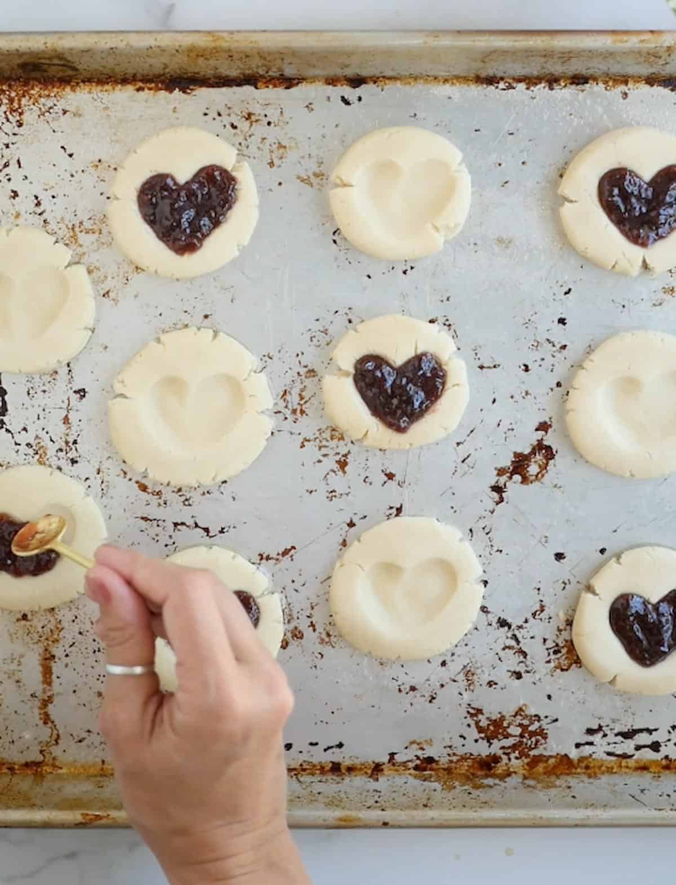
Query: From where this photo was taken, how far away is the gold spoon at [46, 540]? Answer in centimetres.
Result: The camera sees the gold spoon at [46, 540] at a depth of 49.6 centimetres.
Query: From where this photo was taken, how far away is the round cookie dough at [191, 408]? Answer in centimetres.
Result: The camera sees the round cookie dough at [191, 408] at a depth of 52.7 centimetres.
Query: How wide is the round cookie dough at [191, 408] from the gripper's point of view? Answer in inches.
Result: Side to side, the width of the round cookie dough at [191, 408] is about 2.7 inches.
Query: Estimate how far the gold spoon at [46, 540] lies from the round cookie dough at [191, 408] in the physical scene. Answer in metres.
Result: The Euclidean distance from the round cookie dough at [191, 408] to the gold spoon at [46, 540] measures 0.080 metres.
